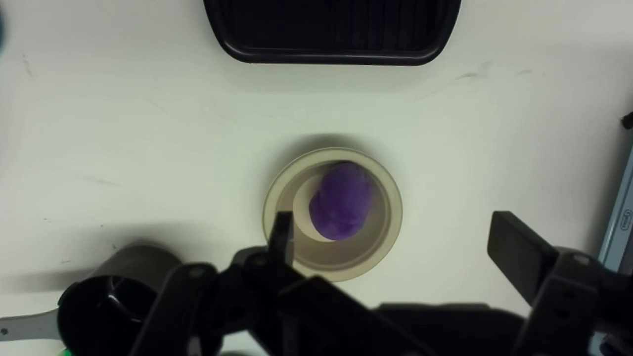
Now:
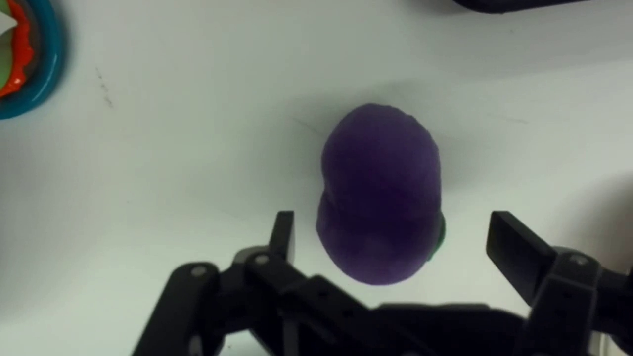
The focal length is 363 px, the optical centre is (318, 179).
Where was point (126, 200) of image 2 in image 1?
[38, 133]
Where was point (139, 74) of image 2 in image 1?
[50, 58]
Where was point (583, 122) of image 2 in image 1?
[302, 120]
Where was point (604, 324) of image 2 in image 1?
on the gripper
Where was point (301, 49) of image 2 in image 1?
[152, 59]
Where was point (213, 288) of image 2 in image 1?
on the gripper
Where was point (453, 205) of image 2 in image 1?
[235, 156]
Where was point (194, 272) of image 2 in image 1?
on the gripper
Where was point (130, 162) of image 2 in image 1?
[42, 110]
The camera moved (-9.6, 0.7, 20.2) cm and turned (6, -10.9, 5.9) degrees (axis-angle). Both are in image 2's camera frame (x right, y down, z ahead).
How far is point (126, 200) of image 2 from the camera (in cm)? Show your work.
In image 1: (38, 133)
Lens distortion: small
Corrected for the turn = (38, 133) rotated by (-6, 10.9, -5.9) degrees = (135, 197)
Shift in x = 135 - 126 = 9 px, too small to triangulate
Estimated depth ≈ 23.3 cm
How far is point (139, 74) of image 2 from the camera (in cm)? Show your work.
In image 1: (50, 58)
Lens distortion: small
Corrected for the turn = (50, 58) rotated by (-6, 10.9, -5.9) degrees = (142, 131)
Shift in y = 131 - 74 = 57 px
Pixels from centre = 131 - 179 = -48 px
Depth = (focal length * move down - pixels from centre * move ahead) / shift = (363 * 0.7 - (-48) * 20.2) / 57 = (254.1 - (-969.6)) / 57 = 1223.7 / 57 = 21.5 cm
